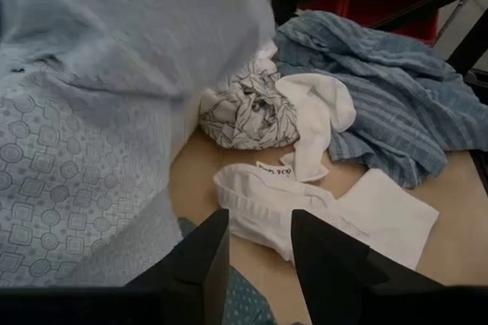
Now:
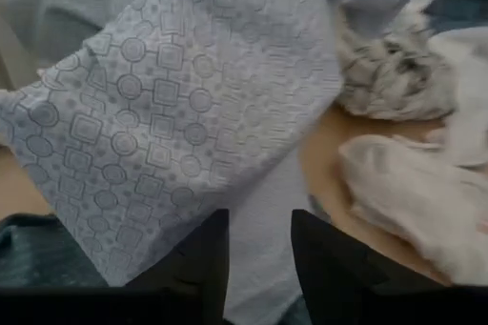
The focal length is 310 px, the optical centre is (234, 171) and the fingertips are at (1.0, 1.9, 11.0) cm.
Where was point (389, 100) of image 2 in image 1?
[249, 133]
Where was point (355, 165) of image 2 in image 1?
[227, 190]
